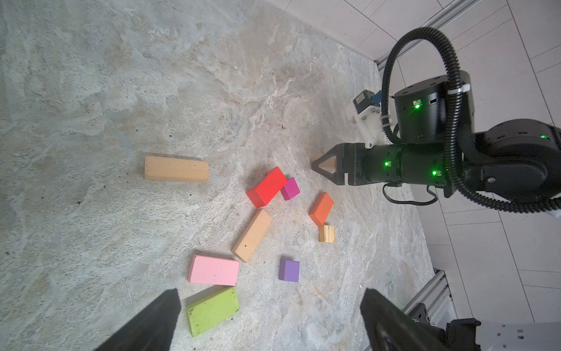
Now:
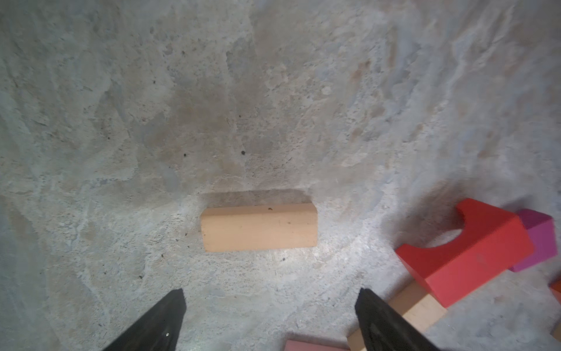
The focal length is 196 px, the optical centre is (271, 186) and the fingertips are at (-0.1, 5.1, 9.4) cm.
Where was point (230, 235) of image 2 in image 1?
[162, 166]
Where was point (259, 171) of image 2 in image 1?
[178, 146]
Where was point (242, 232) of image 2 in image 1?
[170, 166]
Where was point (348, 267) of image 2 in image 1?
[225, 201]
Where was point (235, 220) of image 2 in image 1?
[166, 159]
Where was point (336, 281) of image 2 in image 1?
[221, 210]
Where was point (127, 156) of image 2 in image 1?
[98, 123]
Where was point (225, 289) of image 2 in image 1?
[150, 214]
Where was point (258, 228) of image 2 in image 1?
[178, 165]
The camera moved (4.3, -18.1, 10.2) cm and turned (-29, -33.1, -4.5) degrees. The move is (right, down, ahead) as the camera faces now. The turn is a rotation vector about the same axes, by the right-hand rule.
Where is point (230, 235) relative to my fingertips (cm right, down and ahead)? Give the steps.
Match in image 1: (162, 166)
Lens distortion: small
Corrected for the turn = (162, 166) rotated by (29, 33.1, 4.5) degrees = (285, 54)
Disparity in y = 54 - 235 = -181 px
Pixels from centre = 54 - 186 = -132 px
Depth = (focal length × move down - pixels from centre × move ahead) / disparity = (196 × (-18.1) - (-132) × 10.2) / (-181) = (-3547.6 - (-1346.4)) / (-181) = -2201.2 / (-181) = 12.2 cm
Right of the camera ≈ -2.5 cm
Down from the camera ≈ 2.8 cm
Offset = (right, down, depth) - fingertips = (-2.5, 2.8, 12.2) - (-0.1, 5.1, 9.4) = (-2.4, -2.3, 2.8) cm
Between the fingers? no
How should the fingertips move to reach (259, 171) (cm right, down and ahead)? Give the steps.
Match in image 1: (178, 146)
Lens distortion: small
Corrected for the turn = (178, 146) rotated by (29, 33.1, 4.5) degrees = (300, 23)
Disparity in y = 23 - 171 = -148 px
Pixels from centre = 23 - 186 = -163 px
Depth = (focal length × move down - pixels from centre × move ahead) / disparity = (196 × (-18.1) - (-163) × 10.2) / (-148) = (-3547.6 - (-1662.6)) / (-148) = -1885 / (-148) = 12.7 cm
Right of the camera = (x - centre x) × depth / focal length = (259 - 271) × 12.7 / 196 = -0.8 cm
Down from the camera = (y - centre y) × depth / focal length = (171 - 186) × 12.7 / 196 = -1.0 cm
Offset = (right, down, depth) - fingertips = (-0.8, -1.0, 12.7) - (-0.1, 5.1, 9.4) = (-0.7, -6.1, 3.3) cm
Between the fingers? no
